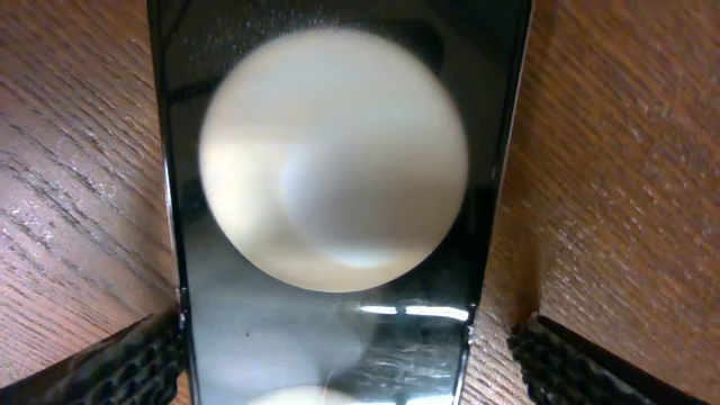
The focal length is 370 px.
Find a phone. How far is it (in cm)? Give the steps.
Position in the image: (371, 344)
Edge pixels: (168, 202), (496, 202)
Size in the image = 496 - 168 = 328 px
True size: about 7.3 cm
Depth = focal length * true size / size in the image = 370 * 7.3 / 328 = 8.2 cm
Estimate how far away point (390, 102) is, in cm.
7.0
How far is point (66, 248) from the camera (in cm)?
9.2
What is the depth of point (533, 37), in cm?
7.6
